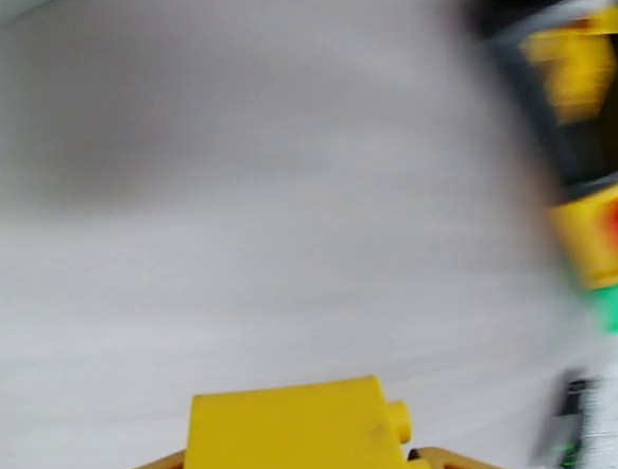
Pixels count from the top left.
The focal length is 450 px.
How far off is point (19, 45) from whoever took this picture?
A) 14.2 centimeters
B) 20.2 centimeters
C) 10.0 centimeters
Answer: C) 10.0 centimeters
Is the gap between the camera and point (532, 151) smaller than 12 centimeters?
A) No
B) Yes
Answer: A) No
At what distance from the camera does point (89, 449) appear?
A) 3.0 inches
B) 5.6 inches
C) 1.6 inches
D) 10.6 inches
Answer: B) 5.6 inches
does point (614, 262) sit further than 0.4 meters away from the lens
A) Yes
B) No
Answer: B) No
